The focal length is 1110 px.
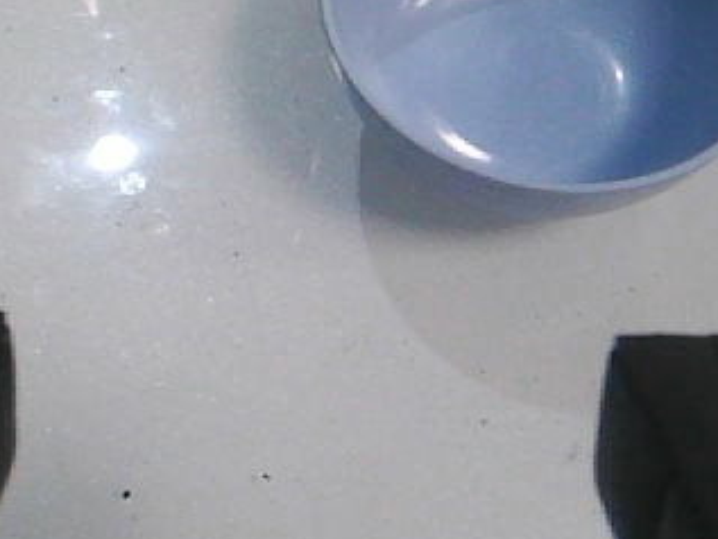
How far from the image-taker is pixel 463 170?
29.3 cm

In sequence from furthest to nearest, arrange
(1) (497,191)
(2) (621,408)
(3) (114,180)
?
(3) (114,180) > (1) (497,191) > (2) (621,408)

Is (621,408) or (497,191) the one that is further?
(497,191)

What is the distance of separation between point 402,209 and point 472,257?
2.6 centimetres

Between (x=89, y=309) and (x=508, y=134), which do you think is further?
(x=508, y=134)

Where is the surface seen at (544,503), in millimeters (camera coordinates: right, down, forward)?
(50, 63, 314)

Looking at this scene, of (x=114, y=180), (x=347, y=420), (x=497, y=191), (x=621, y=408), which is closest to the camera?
(x=621, y=408)

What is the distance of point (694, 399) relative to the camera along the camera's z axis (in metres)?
0.098

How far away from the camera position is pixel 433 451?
0.318 m

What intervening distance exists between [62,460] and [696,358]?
9.44 inches

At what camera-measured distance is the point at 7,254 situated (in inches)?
13.18

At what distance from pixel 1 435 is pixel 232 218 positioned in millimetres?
242

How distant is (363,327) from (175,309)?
0.056 meters

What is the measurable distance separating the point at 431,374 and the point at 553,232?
0.201 feet

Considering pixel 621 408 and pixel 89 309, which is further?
pixel 89 309

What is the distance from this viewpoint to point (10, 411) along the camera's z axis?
0.351 feet

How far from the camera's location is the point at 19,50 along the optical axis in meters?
0.365

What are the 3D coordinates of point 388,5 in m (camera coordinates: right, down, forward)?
(0.010, -0.087, 0.360)

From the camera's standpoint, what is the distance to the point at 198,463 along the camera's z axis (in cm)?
31.3

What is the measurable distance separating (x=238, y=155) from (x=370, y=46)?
57mm

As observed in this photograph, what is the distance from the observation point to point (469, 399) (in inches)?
12.76

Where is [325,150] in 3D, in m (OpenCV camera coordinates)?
(-0.011, -0.038, 0.355)

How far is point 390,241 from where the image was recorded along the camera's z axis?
0.343 meters
